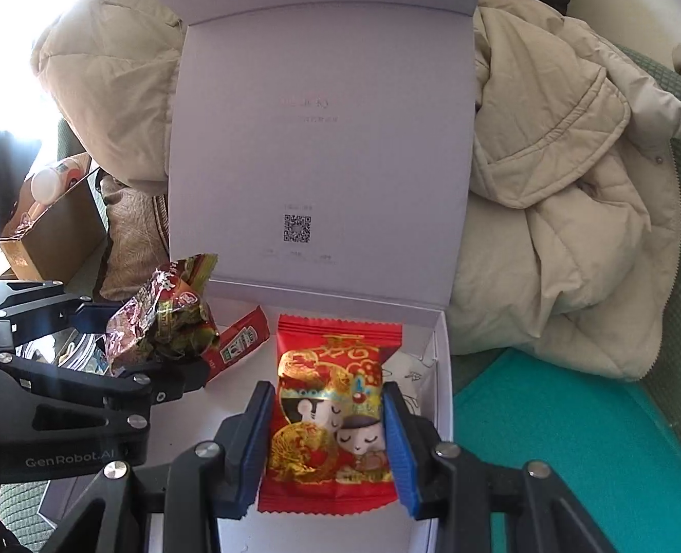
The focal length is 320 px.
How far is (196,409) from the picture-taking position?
205mm

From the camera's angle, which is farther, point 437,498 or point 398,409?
point 398,409

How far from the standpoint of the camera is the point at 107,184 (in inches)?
13.66

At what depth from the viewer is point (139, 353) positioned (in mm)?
122

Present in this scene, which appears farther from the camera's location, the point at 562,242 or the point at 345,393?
the point at 562,242

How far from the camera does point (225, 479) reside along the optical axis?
0.205 ft

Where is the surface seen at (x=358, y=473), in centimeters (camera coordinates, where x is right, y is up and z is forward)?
(0.7, -6.6, 9.2)

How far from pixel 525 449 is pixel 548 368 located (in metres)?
0.088

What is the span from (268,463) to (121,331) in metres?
0.105

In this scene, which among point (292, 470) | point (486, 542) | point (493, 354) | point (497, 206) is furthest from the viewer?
point (493, 354)

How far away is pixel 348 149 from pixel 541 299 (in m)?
0.170

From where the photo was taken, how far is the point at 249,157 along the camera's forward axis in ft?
0.674

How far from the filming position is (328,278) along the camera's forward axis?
222 millimetres

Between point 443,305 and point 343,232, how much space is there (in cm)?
8.7

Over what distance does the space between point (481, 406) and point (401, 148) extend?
19.7cm

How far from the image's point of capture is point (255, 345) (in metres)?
0.247

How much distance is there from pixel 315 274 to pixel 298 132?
0.328 feet

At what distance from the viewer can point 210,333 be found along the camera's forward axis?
5.30 inches

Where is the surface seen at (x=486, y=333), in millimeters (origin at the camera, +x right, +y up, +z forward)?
(112, -41, 220)

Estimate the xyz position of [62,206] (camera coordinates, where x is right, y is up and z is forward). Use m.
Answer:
(-0.356, 0.103, 0.285)

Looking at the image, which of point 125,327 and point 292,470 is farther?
point 125,327

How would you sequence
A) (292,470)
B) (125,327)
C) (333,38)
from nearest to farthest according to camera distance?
(292,470) → (125,327) → (333,38)

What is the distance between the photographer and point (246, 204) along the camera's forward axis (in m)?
0.215
